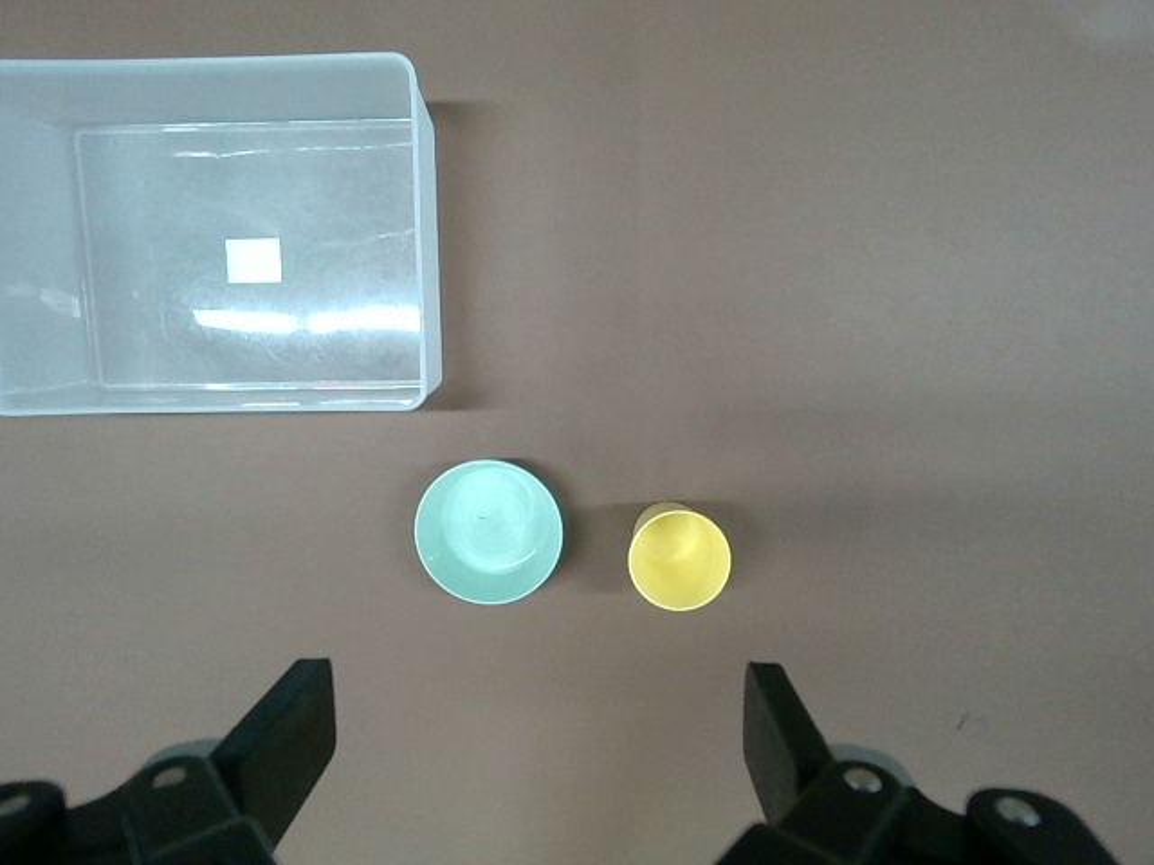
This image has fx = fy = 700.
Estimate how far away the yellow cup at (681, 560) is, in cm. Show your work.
Physical size ~ 8.7 cm
Opposite edges: (633, 537), (725, 582)
Size in the image = sqrt((725 - 633)**2 + (582 - 537)**2) = 102 px
Depth = focal length * physical size / size in the image = 700 * 8.7 / 102 = 59.7 cm
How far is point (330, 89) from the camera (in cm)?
50.5
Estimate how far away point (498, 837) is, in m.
0.636
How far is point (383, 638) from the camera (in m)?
0.615
